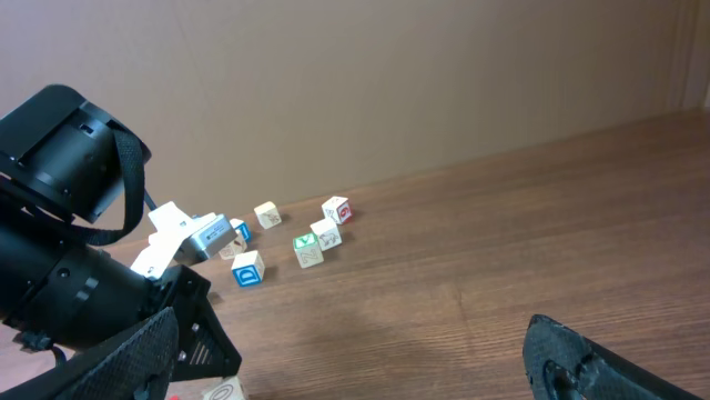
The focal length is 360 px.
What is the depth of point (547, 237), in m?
0.390
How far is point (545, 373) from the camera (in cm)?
8.5
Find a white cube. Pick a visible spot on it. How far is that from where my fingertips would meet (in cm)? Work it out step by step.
Where the fingertips would meet: at (350, 331), depth ≈ 9.5 cm
White cube: at (324, 228), depth ≈ 47.7 cm
Ahead = object depth - fingertip depth = 47.7 - 9.5 = 38.2 cm
Right of the fingertips ≈ -3.5 cm
Down from the fingertips ≈ 0.4 cm
Total distance = √(ahead² + right² + down²) = √(38.2² + (-3.5)² + 0.4²) = 38.4 cm
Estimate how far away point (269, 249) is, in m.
0.524
